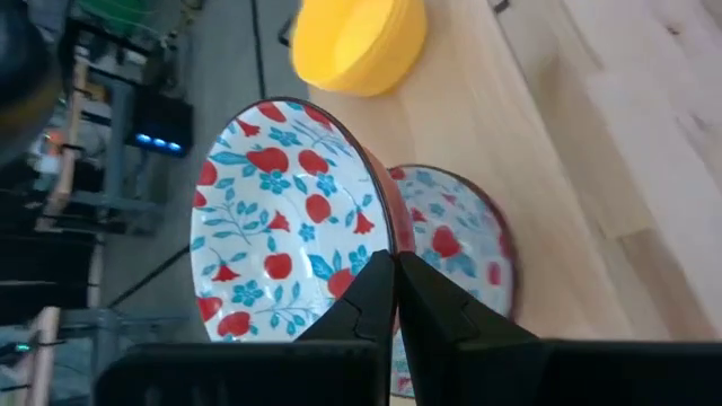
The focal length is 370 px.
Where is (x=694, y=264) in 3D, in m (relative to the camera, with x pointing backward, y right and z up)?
(-0.271, 0.248, -0.043)

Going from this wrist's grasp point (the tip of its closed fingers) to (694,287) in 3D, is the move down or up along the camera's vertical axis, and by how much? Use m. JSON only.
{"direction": "down", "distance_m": 0.041}

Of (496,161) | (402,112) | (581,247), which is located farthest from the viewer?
(402,112)

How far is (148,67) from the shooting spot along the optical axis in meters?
3.60

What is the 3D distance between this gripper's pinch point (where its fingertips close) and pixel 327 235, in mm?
61

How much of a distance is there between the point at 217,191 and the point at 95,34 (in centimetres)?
446.3

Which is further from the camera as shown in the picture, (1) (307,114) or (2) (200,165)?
(2) (200,165)

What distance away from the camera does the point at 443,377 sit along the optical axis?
0.213 feet

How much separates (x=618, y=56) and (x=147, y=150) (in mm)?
3453

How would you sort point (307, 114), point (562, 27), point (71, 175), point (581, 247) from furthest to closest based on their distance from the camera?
1. point (71, 175)
2. point (562, 27)
3. point (581, 247)
4. point (307, 114)

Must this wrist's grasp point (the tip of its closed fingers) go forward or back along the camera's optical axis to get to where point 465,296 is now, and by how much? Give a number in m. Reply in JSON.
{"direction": "back", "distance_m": 0.034}

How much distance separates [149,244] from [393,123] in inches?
148.57

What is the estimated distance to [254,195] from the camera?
17.4 centimetres

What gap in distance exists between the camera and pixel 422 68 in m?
0.29

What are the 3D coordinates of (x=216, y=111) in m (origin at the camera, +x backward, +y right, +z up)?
(-2.982, -1.208, 0.783)

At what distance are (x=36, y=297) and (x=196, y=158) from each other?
91.92 inches

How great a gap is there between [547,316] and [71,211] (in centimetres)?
361.1

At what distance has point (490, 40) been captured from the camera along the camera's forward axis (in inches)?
10.02

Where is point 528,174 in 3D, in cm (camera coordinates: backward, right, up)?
(-22.1, 10.0, 2.0)

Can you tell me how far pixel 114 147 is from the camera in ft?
9.66

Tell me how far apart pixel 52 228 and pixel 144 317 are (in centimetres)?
102.3

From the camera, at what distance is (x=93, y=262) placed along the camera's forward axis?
4037mm

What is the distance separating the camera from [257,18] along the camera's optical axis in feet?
9.08

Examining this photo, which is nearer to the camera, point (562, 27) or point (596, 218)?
point (596, 218)

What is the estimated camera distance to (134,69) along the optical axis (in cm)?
365.9

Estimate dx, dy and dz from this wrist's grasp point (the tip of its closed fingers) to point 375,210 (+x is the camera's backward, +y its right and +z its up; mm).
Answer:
(-34, -6, 18)

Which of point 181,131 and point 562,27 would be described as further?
point 181,131
